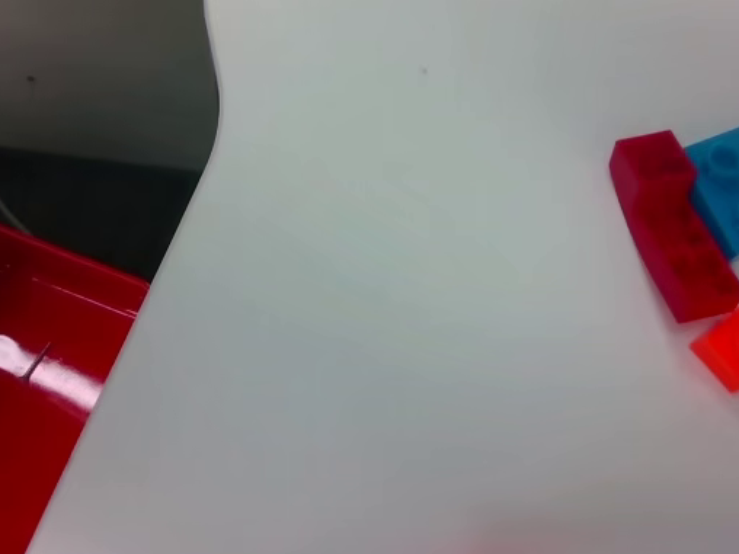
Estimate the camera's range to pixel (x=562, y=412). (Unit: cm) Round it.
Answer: 22 cm.
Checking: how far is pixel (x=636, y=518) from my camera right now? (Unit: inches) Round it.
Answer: 9 in.
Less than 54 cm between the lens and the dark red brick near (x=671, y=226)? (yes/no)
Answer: Yes.
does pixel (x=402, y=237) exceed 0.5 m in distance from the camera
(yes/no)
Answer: No.
